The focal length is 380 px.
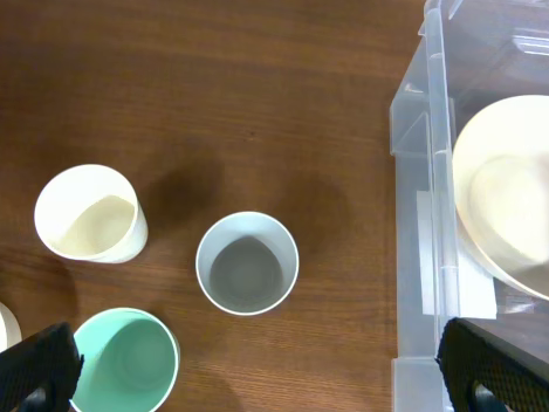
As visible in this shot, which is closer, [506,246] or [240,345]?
[240,345]

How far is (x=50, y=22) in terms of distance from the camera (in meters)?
0.441

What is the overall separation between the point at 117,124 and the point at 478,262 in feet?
1.265

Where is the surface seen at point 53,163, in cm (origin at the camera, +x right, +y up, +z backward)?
(-23.0, 4.4, -38.6)

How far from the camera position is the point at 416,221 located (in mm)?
388

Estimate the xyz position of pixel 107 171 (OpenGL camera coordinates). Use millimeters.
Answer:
(-133, 27, -297)

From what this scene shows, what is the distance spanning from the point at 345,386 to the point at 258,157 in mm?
237

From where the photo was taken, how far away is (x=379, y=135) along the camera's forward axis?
0.423 meters

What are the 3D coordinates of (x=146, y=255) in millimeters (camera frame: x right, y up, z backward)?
(-123, -48, -363)

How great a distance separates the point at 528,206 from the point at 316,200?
217mm

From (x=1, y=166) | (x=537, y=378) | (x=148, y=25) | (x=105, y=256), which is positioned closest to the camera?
(x=537, y=378)

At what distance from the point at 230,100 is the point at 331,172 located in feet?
0.457

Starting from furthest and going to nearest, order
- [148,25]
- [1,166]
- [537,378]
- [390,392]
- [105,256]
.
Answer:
1. [148,25]
2. [1,166]
3. [390,392]
4. [105,256]
5. [537,378]

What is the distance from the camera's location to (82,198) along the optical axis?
32.5cm

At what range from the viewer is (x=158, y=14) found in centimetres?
45.4

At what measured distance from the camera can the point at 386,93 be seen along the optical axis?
44.1cm

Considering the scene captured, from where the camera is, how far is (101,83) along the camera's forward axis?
0.419 meters

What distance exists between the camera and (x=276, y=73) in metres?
0.439

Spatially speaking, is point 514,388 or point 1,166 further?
point 1,166

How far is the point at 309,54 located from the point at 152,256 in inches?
11.48

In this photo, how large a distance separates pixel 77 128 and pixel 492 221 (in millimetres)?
443

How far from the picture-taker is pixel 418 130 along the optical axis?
33.0 centimetres

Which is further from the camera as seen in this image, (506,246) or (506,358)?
(506,246)
